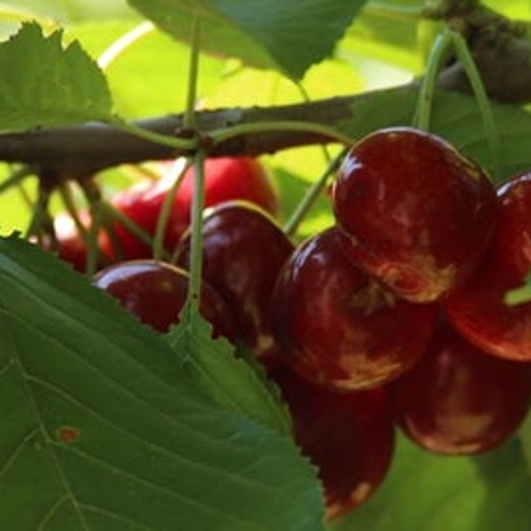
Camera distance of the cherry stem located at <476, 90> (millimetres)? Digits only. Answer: 440
